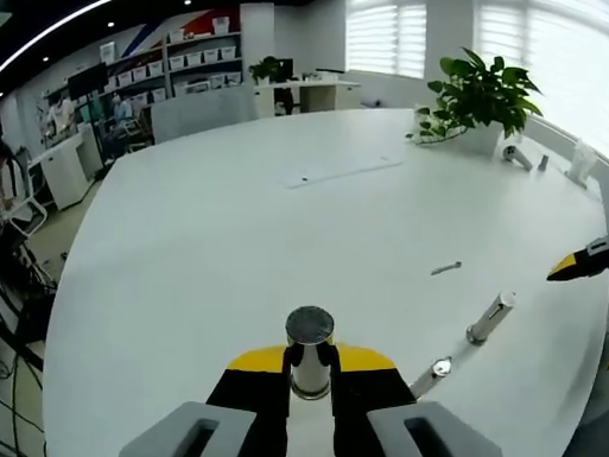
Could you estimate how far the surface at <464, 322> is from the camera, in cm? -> 21.8cm.
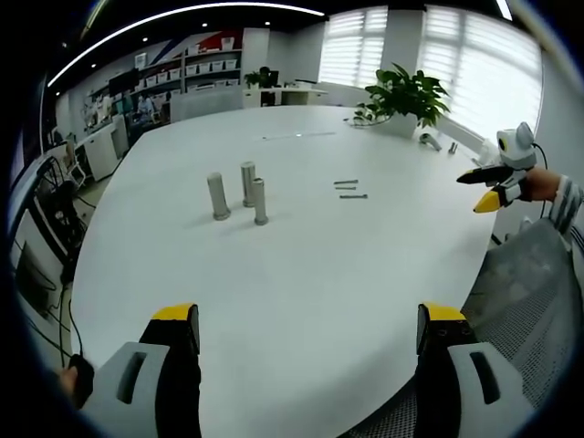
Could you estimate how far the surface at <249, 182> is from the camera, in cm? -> 25.6cm.
